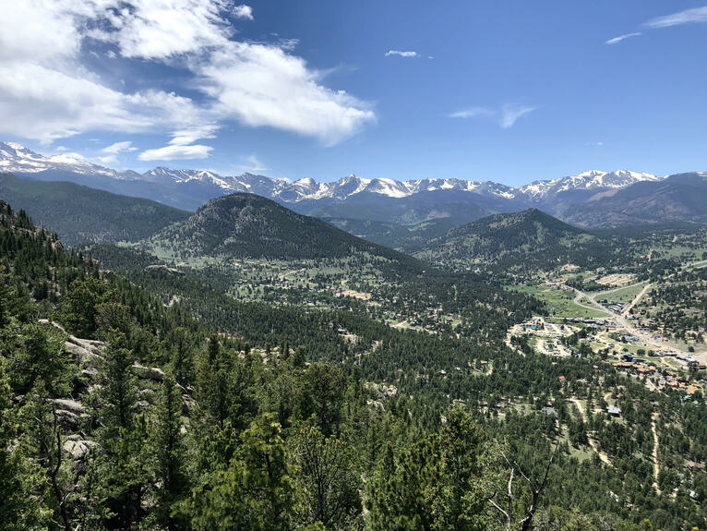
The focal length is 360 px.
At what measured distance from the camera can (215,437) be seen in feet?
120

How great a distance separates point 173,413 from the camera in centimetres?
3469

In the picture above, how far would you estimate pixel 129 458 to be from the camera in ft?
98.5

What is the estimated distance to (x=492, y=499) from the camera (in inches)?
1163

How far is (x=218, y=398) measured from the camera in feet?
173

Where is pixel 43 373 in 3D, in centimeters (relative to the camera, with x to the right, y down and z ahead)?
(-3475, 1212, 4009)

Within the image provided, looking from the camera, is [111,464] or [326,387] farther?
[326,387]

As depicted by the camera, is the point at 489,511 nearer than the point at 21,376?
Yes

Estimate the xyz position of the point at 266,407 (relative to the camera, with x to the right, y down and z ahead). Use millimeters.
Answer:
(-15638, 25484, 64062)

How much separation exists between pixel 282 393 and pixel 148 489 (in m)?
41.8

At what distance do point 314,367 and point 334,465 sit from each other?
3981 cm

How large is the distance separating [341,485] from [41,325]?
1560 inches

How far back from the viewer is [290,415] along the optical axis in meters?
71.8

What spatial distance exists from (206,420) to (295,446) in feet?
82.3

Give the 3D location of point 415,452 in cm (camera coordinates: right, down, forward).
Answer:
(606, 1824, 3478)

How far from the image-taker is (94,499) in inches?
1156

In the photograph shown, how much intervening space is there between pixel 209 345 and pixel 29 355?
120 feet

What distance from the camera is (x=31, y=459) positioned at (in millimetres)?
27953

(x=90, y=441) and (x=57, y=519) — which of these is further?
(x=90, y=441)

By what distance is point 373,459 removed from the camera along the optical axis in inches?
2414

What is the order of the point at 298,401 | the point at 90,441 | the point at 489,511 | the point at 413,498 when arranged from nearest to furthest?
the point at 489,511 → the point at 413,498 → the point at 90,441 → the point at 298,401

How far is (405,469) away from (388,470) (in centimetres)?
810

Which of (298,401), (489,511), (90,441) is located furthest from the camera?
(298,401)
